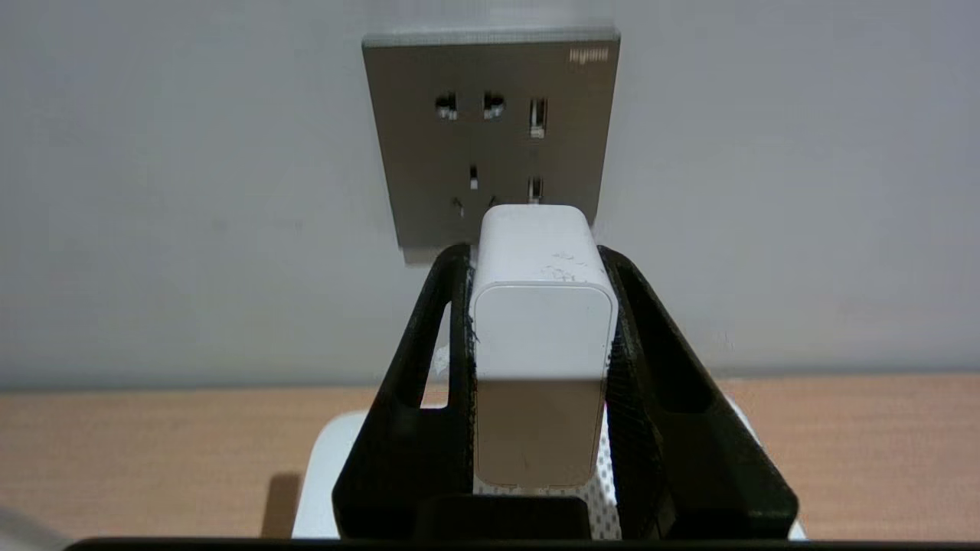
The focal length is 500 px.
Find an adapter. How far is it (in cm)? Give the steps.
Location: (543, 337)
Edges: (475, 347), (611, 347)
Size in pixels = 611 - 475 = 136 px
Physical size ≈ 2.4 cm
Depth = focal length · physical size / size in pixels = 500 · 2.4 / 136 = 8.8 cm
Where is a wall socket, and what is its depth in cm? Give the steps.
Location: (491, 138)
Edges: (380, 151), (607, 140)
Size in pixels = √((607 - 380)² + (151 - 140)²) = 227 px
Physical size ≈ 8.0 cm
Depth = focal length · physical size / size in pixels = 500 · 8.0 / 227 = 17.6 cm
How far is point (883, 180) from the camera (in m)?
0.198
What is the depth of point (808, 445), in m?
0.246
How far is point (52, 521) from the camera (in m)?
0.230
